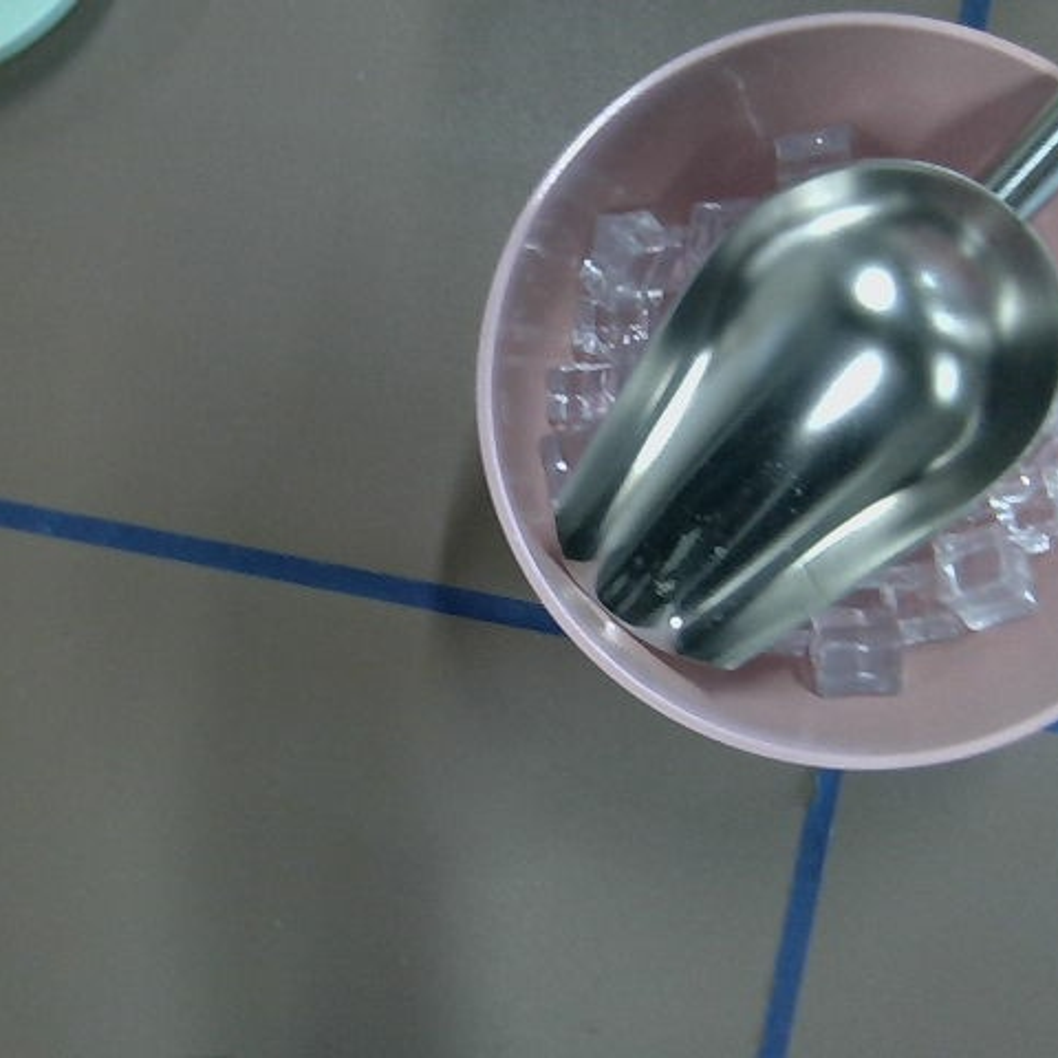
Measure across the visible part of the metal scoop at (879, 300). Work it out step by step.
True size ≈ 9.3 cm
Opposite edges: (775, 196), (1024, 445)
Apparent size = √((1024 − 775)² + (445 − 196)²) = 352 px
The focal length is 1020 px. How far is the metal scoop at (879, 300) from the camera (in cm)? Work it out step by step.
Distance = focal length × true size / apparent size = 1020 × 9.3 / 352 = 26.9 cm
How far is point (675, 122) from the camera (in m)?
0.31
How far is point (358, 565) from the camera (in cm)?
36.5
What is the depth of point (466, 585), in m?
0.36
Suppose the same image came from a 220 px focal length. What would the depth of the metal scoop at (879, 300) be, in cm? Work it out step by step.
Distance = focal length × true size / apparent size = 220 × 9.3 / 352 = 5.8 cm
